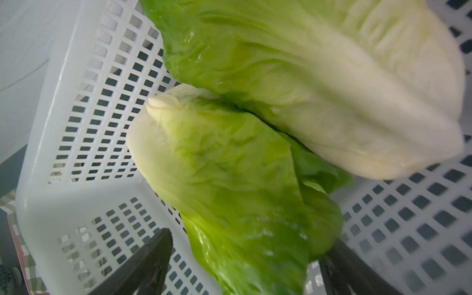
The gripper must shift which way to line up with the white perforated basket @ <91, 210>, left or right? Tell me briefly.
To bring the tool in line with the white perforated basket @ <91, 210>, nudge it left.
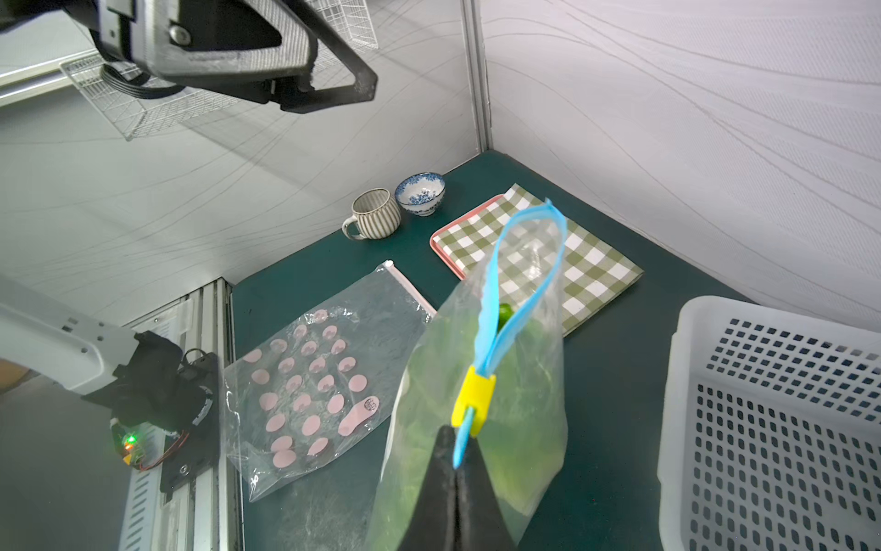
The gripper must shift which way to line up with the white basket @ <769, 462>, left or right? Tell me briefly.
To bring the tool in line with the white basket @ <769, 462>, nudge it right.
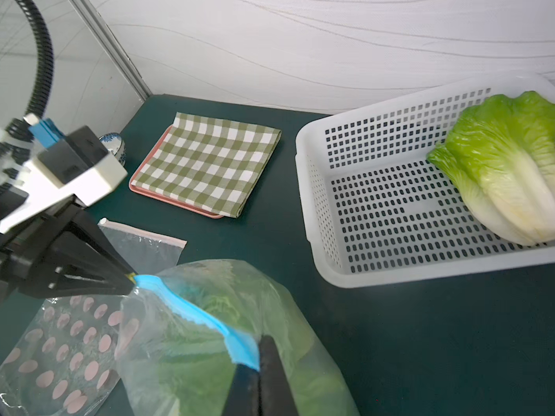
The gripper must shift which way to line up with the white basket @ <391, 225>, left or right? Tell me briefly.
To bring the tool in line with the white basket @ <391, 225>, nudge it right.
